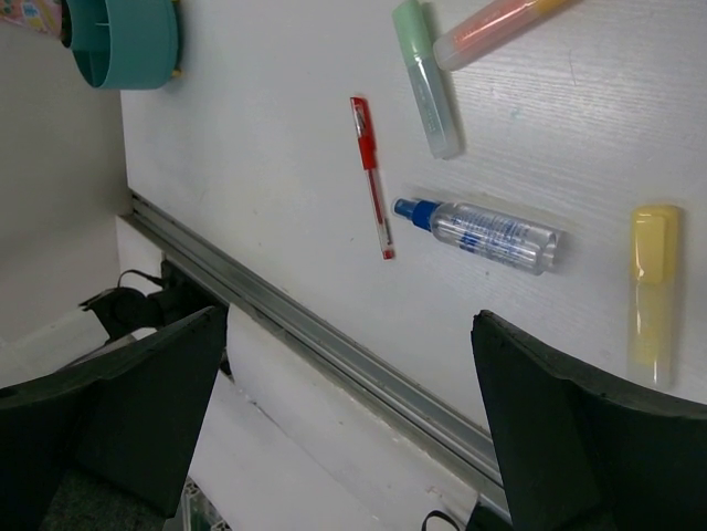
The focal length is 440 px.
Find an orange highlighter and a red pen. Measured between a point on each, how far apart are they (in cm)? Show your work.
Orange highlighter: at (462, 44), depth ~ 30.3 cm
Red pen: at (359, 105), depth ~ 38.4 cm
Offset across the image ~ 7.4 cm
Depth offset = 38.4 - 30.3 = 8.1 cm
Straight-line distance = sqrt(offset across the image**2 + depth offset**2) = sqrt(7.4**2 + 8.1**2) = 11.0 cm
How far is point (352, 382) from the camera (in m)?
0.490
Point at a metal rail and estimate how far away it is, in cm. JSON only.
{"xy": [435, 426], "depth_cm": 41.7}
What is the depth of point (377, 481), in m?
0.488
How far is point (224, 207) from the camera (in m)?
0.581
